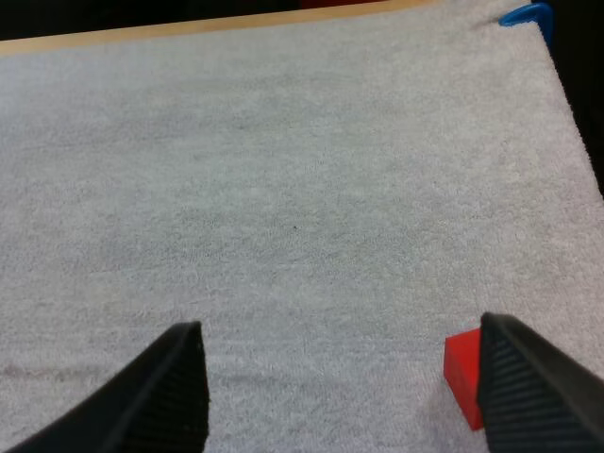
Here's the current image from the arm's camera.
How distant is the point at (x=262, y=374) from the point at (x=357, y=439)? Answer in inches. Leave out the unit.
2.9
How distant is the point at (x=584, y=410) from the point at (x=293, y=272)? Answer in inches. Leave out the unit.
13.5
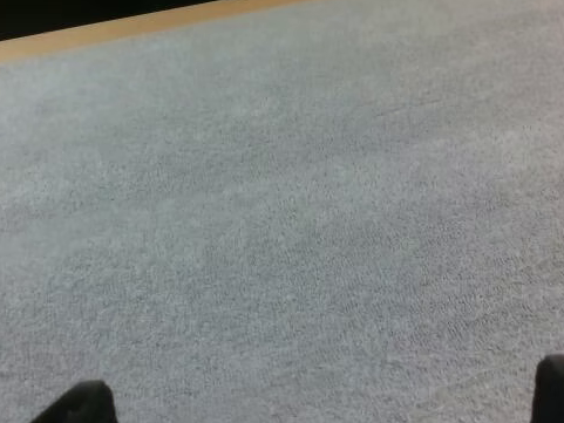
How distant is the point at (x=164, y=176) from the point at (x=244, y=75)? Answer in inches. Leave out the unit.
4.8
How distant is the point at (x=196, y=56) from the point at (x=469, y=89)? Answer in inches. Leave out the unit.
8.2
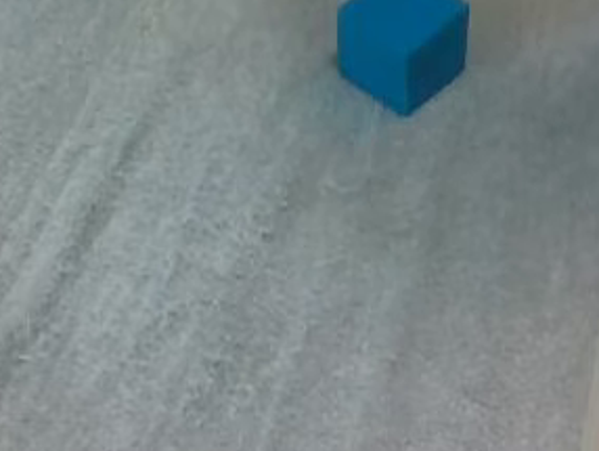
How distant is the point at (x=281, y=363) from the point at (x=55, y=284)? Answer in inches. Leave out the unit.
3.5
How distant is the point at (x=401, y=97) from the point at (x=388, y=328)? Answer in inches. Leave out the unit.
3.9
